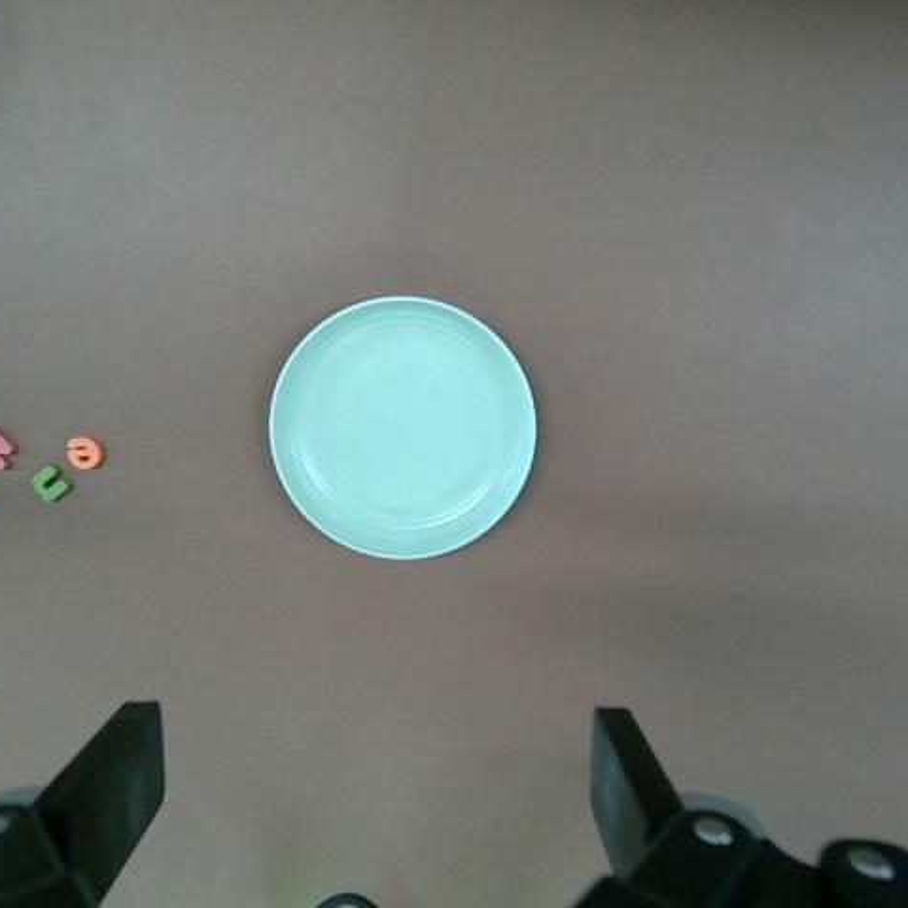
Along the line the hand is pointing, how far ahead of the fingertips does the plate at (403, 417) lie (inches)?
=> about 16.0 inches
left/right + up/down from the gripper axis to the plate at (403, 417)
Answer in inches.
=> left by 0.3 inches; up by 1.7 inches
